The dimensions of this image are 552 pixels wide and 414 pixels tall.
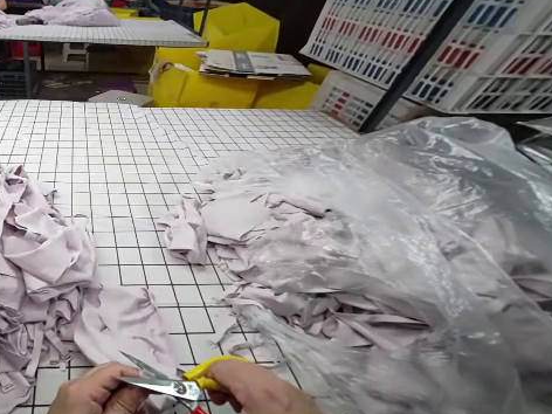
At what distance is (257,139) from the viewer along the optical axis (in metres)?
1.158

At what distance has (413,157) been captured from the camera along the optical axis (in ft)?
2.471

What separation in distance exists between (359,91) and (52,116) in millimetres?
1084

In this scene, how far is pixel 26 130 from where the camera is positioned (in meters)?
0.828

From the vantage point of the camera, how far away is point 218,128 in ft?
3.803

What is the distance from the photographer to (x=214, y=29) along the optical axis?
231.4 cm

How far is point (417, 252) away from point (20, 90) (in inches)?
104.88

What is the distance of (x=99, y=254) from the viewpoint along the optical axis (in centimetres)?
56.3

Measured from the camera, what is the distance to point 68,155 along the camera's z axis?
2.575ft

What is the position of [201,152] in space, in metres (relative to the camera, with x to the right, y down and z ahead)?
(-0.176, -0.186, 0.973)

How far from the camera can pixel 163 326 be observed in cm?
49.8

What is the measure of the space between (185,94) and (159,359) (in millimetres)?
1738

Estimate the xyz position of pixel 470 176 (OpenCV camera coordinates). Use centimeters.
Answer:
(24.5, -6.2, 70.2)

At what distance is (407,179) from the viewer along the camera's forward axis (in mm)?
722

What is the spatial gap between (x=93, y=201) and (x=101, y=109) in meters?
0.587

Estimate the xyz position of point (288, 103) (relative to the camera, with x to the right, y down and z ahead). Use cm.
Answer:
(5.6, -66.8, 198.7)
